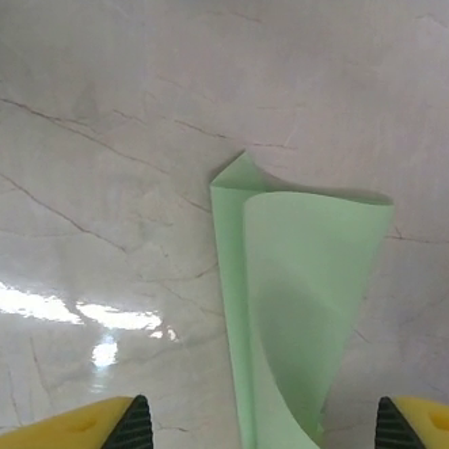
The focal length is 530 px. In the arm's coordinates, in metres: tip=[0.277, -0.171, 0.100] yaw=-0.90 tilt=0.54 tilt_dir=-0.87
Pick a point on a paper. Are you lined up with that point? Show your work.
Paper: at (297, 251)
Going straight down, the gripper lands at: (116, 239)
Gap right in the image ~ 0.064 m
Gap up in the image ~ -0.021 m
Image right, in the arm's axes = (cos(yaw), sin(yaw)) = (cos(-0.90), sin(-0.90)) = (0.622, -0.783)
Image up, in the arm's axes = (-sin(yaw), cos(yaw)) = (0.783, 0.622)
Move = gap right * image right + gap up * image up = 0.064 * (0.622, -0.783) + (-0.021) * (0.783, 0.622) = (0.023, -0.063) m
New position = tip + move = (0.277, -0.171) + (0.023, -0.063) = (0.300, -0.234) m
Distance to move = sqrt(0.023**2 + (-0.063)**2) = 0.067 m
Lined up (within 0.02 m)? 0.067 >= 0.02, so no
